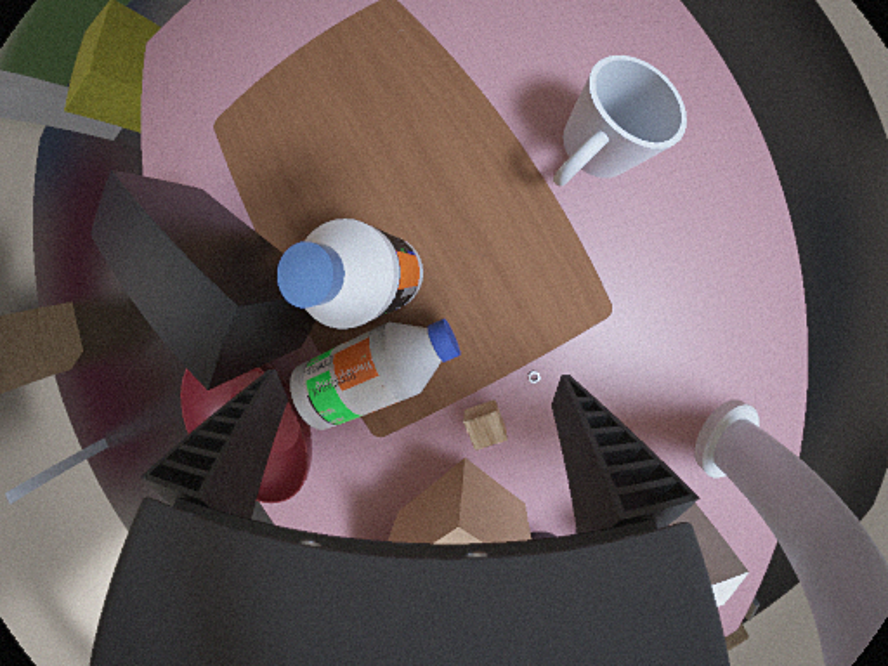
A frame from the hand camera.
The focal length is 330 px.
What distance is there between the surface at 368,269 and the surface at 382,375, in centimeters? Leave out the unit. 8.7
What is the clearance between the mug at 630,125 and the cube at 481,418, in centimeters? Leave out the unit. 17.7
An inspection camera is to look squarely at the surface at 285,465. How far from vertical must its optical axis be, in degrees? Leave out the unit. 42
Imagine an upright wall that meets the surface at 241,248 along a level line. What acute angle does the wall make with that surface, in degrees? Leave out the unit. 0
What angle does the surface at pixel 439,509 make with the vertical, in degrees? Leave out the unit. 0
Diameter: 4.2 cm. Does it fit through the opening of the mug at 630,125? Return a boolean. true
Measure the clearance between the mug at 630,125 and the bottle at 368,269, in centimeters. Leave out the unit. 11.4
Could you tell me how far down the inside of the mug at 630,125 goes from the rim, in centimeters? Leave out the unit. 8.6
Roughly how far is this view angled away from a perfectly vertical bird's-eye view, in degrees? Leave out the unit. 12
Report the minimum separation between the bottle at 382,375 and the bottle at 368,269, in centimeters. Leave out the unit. 0.7
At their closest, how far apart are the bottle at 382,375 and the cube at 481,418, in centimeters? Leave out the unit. 4.3
